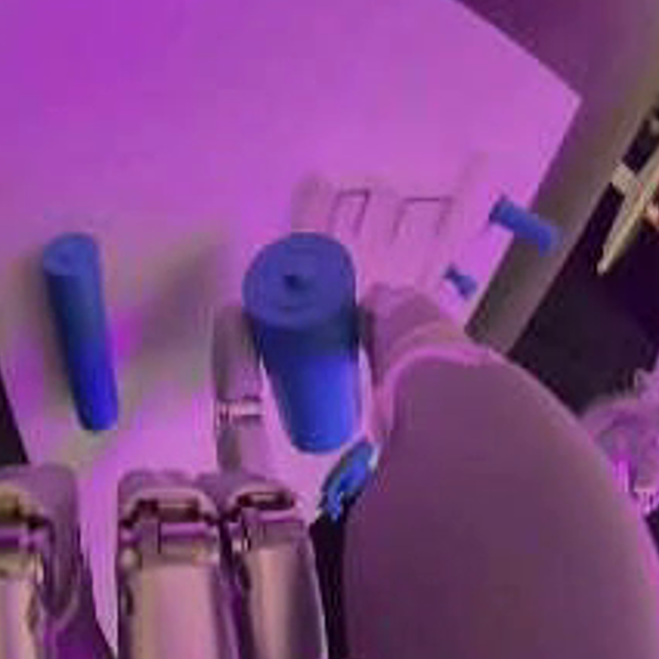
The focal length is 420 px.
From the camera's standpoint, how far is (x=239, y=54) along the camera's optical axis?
10.2 centimetres

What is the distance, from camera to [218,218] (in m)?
0.126

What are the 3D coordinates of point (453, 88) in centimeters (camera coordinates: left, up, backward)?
(-5.4, 8.8, -17.4)

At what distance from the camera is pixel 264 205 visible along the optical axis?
137 mm

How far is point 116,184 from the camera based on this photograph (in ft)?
0.314

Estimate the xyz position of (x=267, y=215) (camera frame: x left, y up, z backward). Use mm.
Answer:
(21, 32, -141)

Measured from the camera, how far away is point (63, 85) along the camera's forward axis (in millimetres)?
74

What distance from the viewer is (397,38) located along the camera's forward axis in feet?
0.447

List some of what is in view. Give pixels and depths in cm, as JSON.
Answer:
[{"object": "thin blue rod", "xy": [78, 329], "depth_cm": 9.1}, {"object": "board", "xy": [156, 60], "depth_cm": 8.7}]

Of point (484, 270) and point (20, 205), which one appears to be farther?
point (484, 270)

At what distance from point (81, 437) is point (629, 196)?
1779mm

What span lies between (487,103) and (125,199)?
180 mm

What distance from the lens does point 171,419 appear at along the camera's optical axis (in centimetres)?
15.8

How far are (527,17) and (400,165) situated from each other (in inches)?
3.88

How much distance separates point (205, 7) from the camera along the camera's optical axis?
88 millimetres

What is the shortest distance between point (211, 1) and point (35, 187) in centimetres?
5.3

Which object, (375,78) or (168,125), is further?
(375,78)

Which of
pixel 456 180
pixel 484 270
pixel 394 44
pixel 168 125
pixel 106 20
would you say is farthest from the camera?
pixel 484 270
